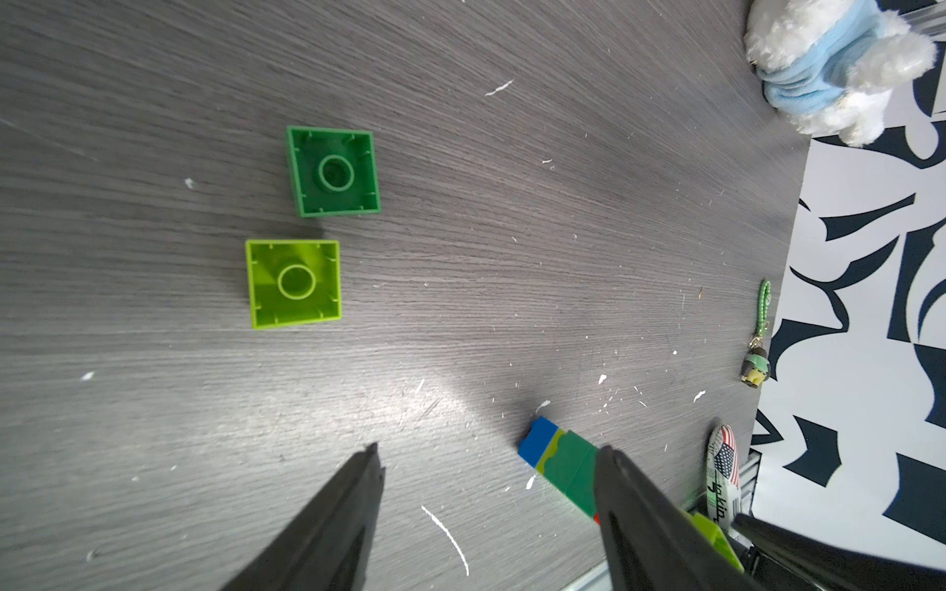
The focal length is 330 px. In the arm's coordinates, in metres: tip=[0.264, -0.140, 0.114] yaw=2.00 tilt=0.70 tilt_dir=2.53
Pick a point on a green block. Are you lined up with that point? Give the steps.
Green block: pixel (333, 171)
Spot straight below the gripper: (371, 365)
Gap right in the image ≈ -0.018 m
Gap up in the image ≈ 0.088 m
Image right, in the arm's axes = (cos(yaw), sin(yaw)) = (cos(2.00), sin(2.00)) = (-0.416, 0.909)
Image up, in the arm's axes = (-sin(yaw), cos(yaw)) = (-0.909, -0.416)
Move = gap right * image right + gap up * image up = -0.018 * (-0.416, 0.909) + 0.088 * (-0.909, -0.416) = (-0.073, -0.053) m
Target = tip + move = (0.264, -0.140) + (-0.073, -0.053) = (0.191, -0.193) m
Distance to move = sqrt((-0.073)^2 + (-0.053)^2) = 0.090 m
Lined up (within 0.02 m)? 0.090 >= 0.02, so no
